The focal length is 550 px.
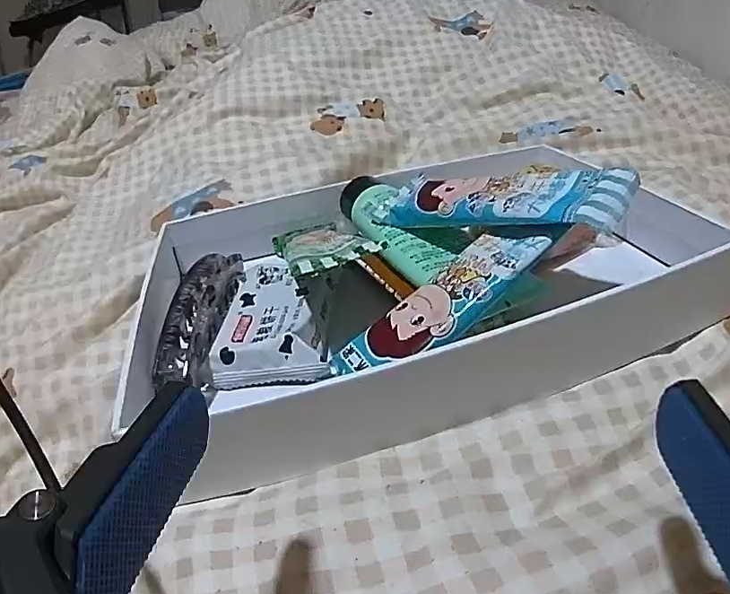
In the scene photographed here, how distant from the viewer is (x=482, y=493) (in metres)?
0.165

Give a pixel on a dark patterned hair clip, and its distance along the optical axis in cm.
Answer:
(194, 320), 23.6 cm

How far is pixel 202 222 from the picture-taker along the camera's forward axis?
1.098 feet

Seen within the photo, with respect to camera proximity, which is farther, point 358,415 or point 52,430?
point 52,430

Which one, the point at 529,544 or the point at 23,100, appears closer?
the point at 529,544

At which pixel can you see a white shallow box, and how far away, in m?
(445, 392), 0.186 m

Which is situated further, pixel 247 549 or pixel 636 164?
pixel 636 164

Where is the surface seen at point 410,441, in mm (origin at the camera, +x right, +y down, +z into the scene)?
(15, 52, 192)

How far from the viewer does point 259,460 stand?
18.0 centimetres

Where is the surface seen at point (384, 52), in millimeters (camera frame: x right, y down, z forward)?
(17, -268, 565)

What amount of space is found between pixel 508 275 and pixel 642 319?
57mm

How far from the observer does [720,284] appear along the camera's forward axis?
0.204 m

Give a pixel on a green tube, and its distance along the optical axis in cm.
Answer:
(400, 240), 27.9 cm

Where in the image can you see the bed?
(534,563)

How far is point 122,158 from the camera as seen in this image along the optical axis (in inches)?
20.29

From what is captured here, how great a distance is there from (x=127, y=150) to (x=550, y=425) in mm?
542

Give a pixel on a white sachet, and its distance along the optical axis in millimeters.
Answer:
(265,329), 243 millimeters

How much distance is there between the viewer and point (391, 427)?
18.7 cm

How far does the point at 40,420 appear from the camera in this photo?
25.5 cm

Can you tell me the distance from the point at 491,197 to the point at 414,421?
0.107 metres

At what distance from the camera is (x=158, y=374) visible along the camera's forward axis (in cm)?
21.5

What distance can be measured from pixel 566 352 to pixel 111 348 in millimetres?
236
